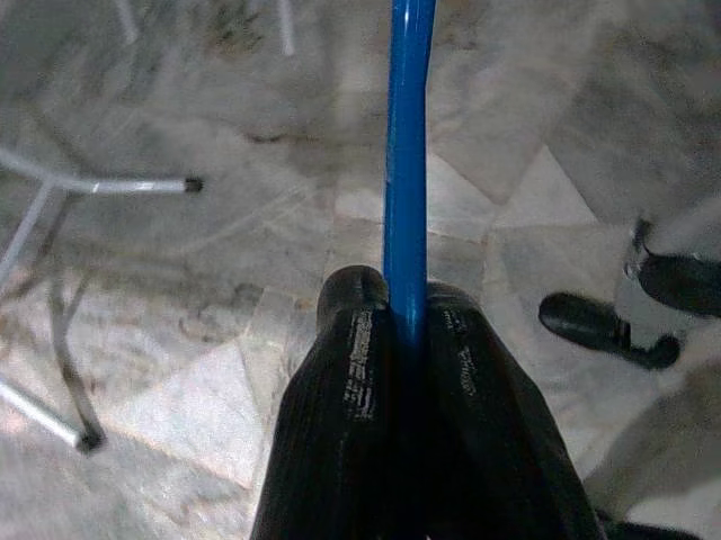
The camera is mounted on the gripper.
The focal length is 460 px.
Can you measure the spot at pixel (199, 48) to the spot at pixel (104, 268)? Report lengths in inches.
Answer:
19.9 in
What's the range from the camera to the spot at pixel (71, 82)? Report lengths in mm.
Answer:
1011 mm
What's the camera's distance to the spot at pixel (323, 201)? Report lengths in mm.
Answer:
817 mm
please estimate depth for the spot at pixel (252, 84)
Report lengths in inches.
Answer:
36.4 in
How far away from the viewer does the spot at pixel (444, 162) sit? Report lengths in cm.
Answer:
81.5 cm
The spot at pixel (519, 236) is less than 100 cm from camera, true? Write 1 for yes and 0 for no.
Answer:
1
